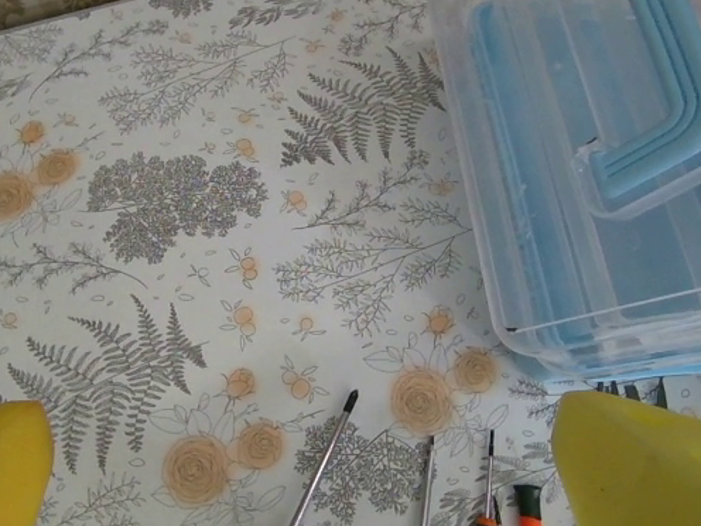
- Which of the blue handle at (680, 60) or the screwdriver shaft at (322, 468) would a wiper moving downward from the image's top border reach sooner?
- The blue handle.
- For a viewer looking at a mirror reflection of this photo, which item sits on the right-hand side, the blue handle at (680, 60) or the screwdriver shaft at (322, 468)?
- The screwdriver shaft.
- Is it wrong to say that the blue handle at (680, 60) sits left of the screwdriver shaft at (322, 468) from the camera's point of view?
- Yes.
